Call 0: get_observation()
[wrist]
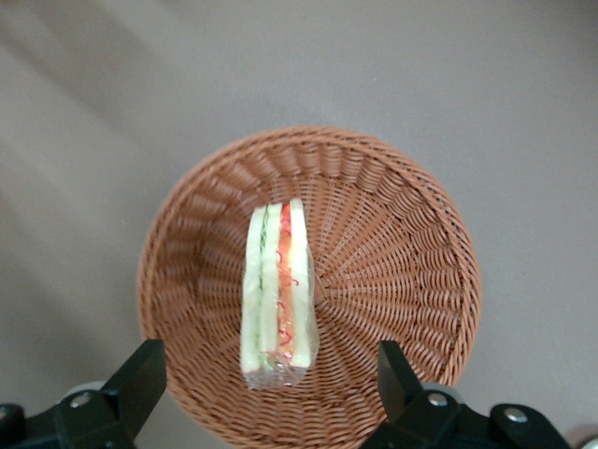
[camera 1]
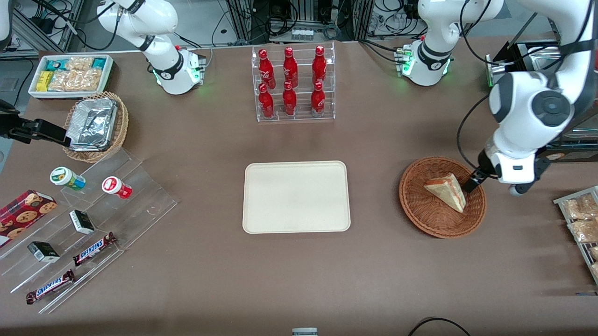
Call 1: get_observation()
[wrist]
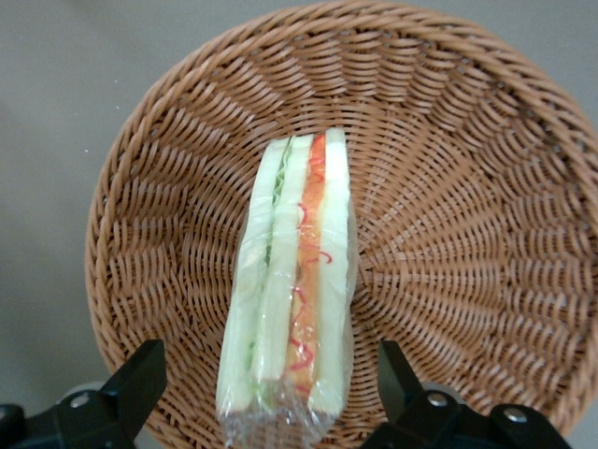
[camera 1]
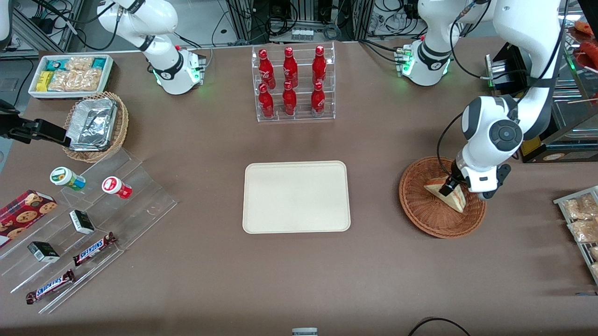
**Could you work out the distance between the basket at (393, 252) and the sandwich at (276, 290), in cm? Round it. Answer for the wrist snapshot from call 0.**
approx. 13 cm

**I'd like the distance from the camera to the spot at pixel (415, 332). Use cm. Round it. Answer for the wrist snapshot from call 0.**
approx. 35 cm

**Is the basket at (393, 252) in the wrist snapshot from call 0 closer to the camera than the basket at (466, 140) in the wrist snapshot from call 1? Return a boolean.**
false

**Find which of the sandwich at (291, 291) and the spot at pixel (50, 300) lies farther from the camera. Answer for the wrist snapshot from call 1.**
the spot at pixel (50, 300)

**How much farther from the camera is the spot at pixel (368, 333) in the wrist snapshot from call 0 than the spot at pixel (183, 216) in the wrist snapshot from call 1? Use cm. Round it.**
10 cm

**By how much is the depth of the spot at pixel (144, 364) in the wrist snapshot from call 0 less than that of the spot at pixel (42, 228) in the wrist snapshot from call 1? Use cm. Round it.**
14 cm

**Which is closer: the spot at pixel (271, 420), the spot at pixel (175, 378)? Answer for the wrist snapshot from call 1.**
the spot at pixel (271, 420)

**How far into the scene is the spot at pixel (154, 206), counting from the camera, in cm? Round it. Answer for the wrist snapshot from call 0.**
approx. 36 cm

